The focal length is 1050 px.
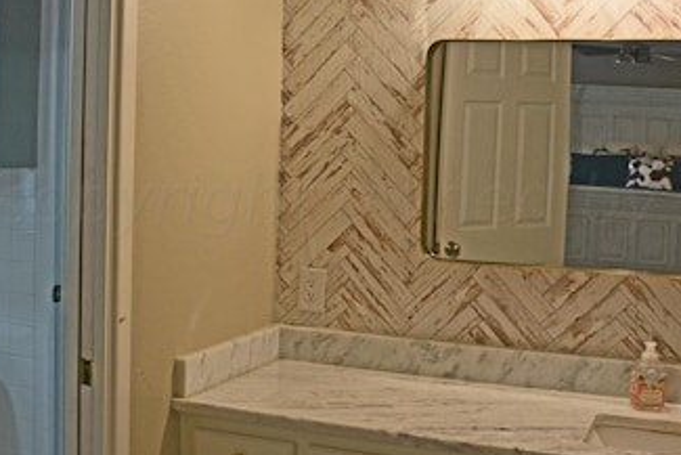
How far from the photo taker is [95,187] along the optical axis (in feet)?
7.55

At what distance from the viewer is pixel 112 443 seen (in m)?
2.35

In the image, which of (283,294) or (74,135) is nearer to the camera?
(74,135)

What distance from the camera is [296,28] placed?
3.07 meters

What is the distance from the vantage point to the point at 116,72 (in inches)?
89.8

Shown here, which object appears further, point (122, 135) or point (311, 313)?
point (311, 313)

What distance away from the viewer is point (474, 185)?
116 inches

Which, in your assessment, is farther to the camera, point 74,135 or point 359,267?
point 359,267

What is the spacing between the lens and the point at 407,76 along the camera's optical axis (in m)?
2.97

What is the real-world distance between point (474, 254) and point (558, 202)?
27 cm

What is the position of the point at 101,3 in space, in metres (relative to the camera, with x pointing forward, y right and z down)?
(2.27, -0.53, -0.49)

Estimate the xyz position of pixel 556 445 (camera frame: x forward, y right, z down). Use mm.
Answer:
(2362, 477, 483)

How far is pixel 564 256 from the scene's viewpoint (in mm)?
2862

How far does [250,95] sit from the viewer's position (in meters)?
2.91

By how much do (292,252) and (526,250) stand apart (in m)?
0.69

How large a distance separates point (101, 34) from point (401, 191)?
41.8 inches

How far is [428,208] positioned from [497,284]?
0.28 m

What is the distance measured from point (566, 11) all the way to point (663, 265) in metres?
0.71

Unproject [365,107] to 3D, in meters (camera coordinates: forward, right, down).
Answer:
(3.01, 0.07, -0.34)

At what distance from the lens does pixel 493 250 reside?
9.61 ft

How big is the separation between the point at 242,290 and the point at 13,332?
104 centimetres
